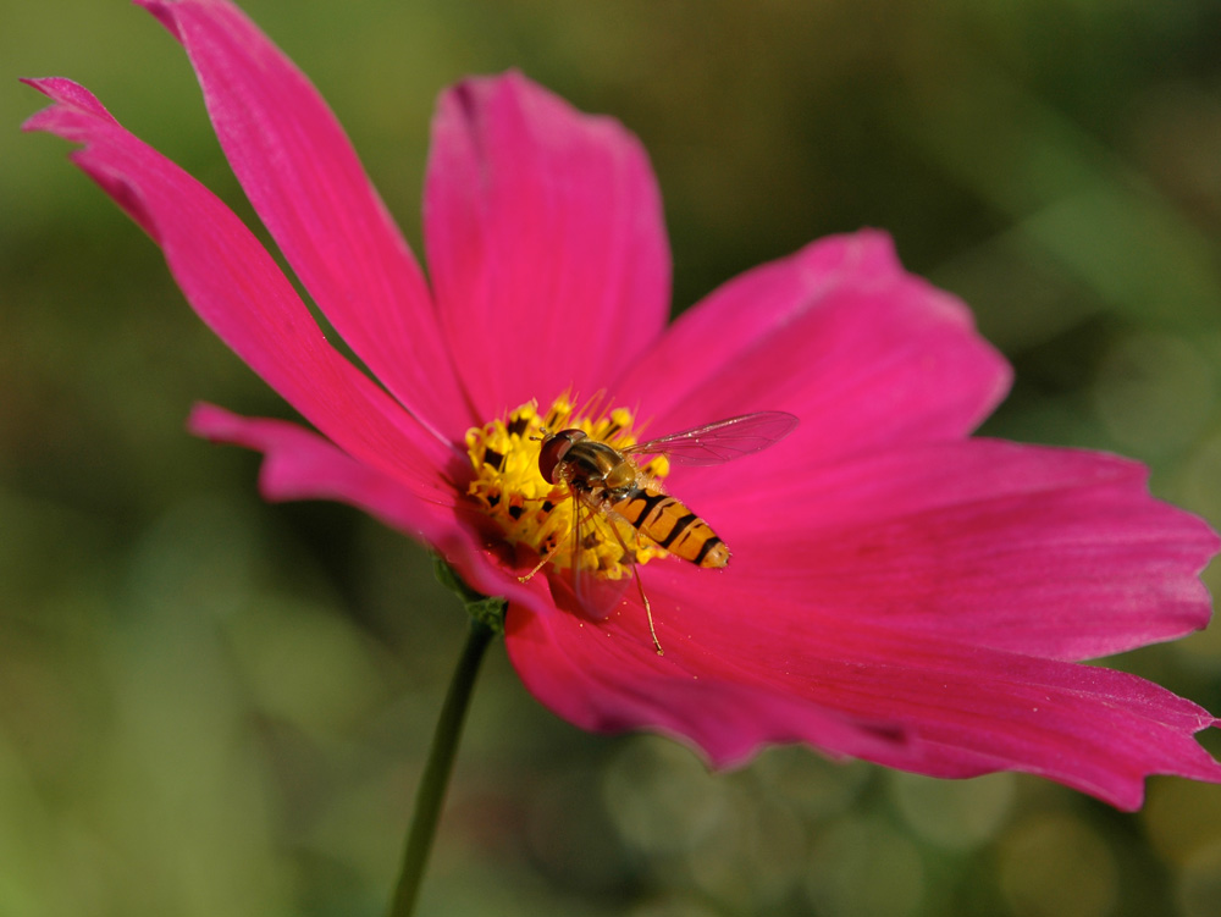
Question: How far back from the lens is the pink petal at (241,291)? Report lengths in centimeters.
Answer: Maybe 8 cm.

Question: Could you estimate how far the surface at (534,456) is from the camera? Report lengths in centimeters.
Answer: Close to 9 cm.

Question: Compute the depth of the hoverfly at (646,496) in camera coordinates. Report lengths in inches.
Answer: 4 in.

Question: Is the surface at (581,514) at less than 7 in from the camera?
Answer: yep

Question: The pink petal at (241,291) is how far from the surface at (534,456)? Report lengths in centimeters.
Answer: roughly 2 cm

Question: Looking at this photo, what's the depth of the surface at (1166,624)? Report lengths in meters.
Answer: Roughly 0.09 m from the viewpoint.

